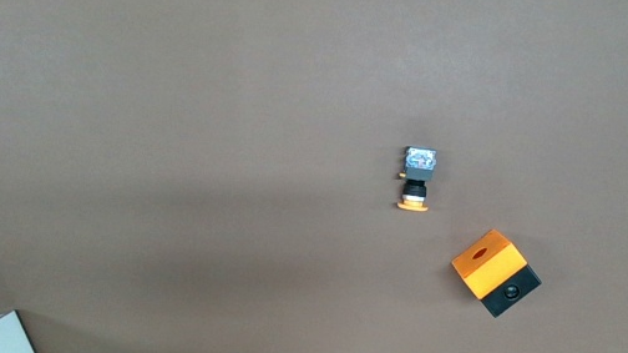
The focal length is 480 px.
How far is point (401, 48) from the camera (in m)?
0.580
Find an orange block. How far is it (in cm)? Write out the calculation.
Location: (492, 261)
Edges: (464, 281), (513, 244)
Size in the image = √((513 - 464)² + (281 - 244)²) = 61 px
Actual size ≈ 7.1 cm
Distance = focal length · actual size / size in the image = 480 · 7.1 / 61 = 55.9 cm
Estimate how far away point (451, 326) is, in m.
0.663
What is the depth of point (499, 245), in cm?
58.4
